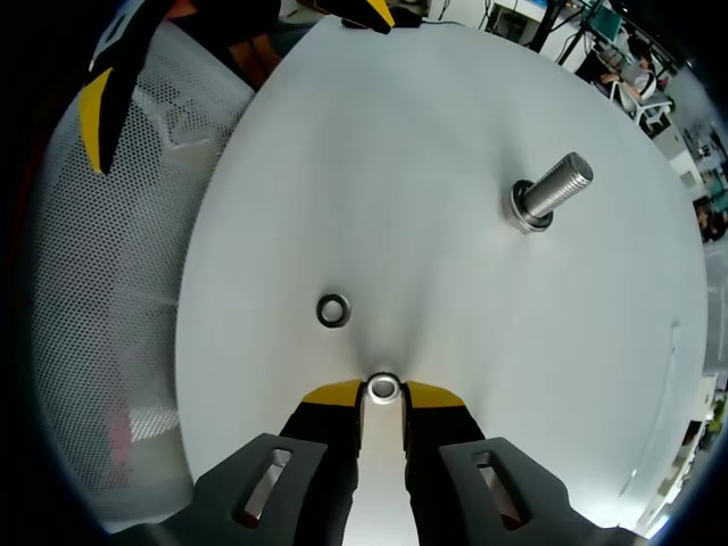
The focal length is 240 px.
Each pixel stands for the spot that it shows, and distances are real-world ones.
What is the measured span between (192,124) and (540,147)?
30.6 centimetres

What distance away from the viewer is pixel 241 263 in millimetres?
135

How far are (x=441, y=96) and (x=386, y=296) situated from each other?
0.582 ft

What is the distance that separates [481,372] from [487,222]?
9.2cm

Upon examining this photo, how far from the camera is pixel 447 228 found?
0.137 metres

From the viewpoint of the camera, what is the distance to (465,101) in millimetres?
159

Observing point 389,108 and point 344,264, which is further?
point 389,108

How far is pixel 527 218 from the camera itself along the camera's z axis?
123mm

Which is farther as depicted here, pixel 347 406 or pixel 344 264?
pixel 344 264

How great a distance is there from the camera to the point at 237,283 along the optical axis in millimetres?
133

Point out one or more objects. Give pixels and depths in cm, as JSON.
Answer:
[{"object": "small washer", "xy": [383, 388], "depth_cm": 11.8}]

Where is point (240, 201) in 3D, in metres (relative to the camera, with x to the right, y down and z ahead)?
(-0.091, -0.052, 0.142)

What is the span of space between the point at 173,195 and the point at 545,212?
10.73 inches

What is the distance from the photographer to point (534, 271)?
0.436 ft

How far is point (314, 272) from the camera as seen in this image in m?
0.133

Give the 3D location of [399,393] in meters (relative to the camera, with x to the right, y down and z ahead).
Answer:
(0.014, 0.060, 0.116)

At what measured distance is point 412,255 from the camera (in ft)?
0.441

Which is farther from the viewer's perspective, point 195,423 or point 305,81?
point 305,81
